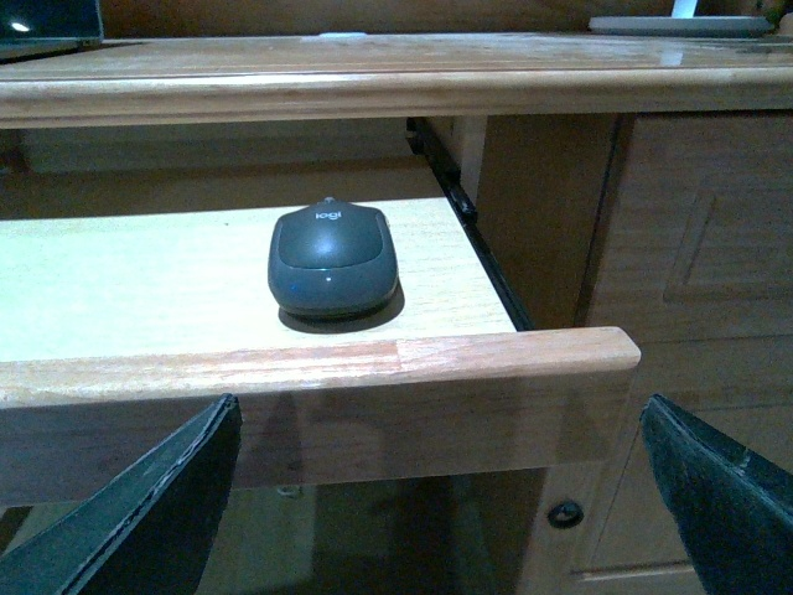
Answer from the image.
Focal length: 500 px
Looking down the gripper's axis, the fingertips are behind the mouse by 112 mm.
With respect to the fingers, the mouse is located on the left.
